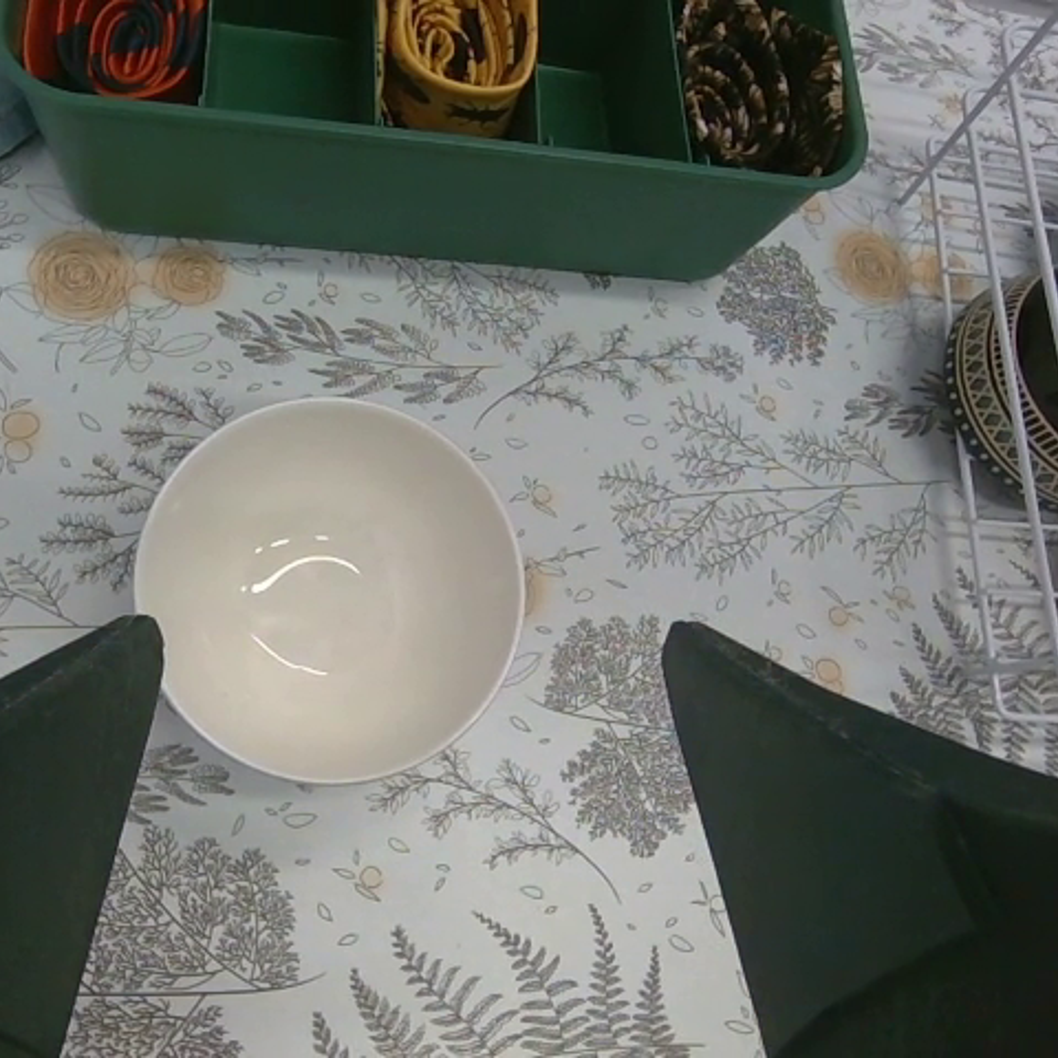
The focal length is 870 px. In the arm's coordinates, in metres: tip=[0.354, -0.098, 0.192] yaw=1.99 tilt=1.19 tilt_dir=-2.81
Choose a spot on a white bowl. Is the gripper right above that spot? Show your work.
White bowl: pixel (331, 578)
Going straight down, the gripper lands at: (317, 722)
Offset right in the image ≈ 0.004 m
Offset up in the image ≈ 0.054 m
Image right, in the arm's axes = (cos(yaw), sin(yaw)) = (cos(1.99), sin(1.99)) = (-0.407, 0.913)
Image up, in the arm's axes = (-sin(yaw), cos(yaw)) = (-0.913, -0.407)
Move = offset right * image right + offset up * image up = 0.004 * (-0.407, 0.913) + 0.054 * (-0.913, -0.407) = (-0.051, -0.018) m
Target = tip + move = (0.354, -0.098) + (-0.051, -0.018) = (0.303, -0.116) m
Length of the move = sqrt((-0.051)^2 + (-0.018)^2) = 0.054 m
Lined up (within 0.02 m)? 0.054 >= 0.02, so no
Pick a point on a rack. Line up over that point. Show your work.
Rack: pixel (981, 203)
Going straight down, the gripper lands at: (317, 722)
Offset right in the image ≈ 0.269 m
Offset up in the image ≈ 0.221 m
Image right, in the arm's axes = (cos(yaw), sin(yaw)) = (cos(1.99), sin(1.99)) = (-0.407, 0.913)
Image up, in the arm's axes = (-sin(yaw), cos(yaw)) = (-0.913, -0.407)
Move = offset right * image right + offset up * image up = 0.269 * (-0.407, 0.913) + 0.221 * (-0.913, -0.407) = (-0.311, 0.156) m
Target = tip + move = (0.354, -0.098) + (-0.311, 0.156) = (0.043, 0.058) m
Length of the move = sqrt((-0.311)^2 + 0.156^2) = 0.348 m
Lined up to begin with (within 0.02 m)? 0.348 >= 0.02, so no
